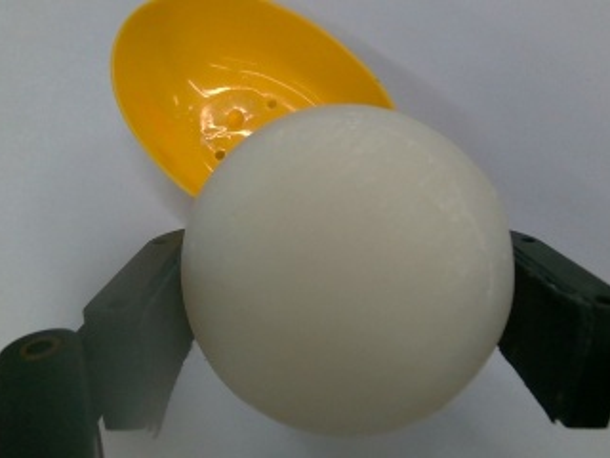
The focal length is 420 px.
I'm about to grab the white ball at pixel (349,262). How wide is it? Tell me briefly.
About 5.9 cm, judging by the image.
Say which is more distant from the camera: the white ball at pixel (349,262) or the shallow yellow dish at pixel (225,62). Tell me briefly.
That's the shallow yellow dish.
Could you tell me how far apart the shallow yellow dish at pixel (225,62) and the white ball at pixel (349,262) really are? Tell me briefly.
Close to 14.8 cm.
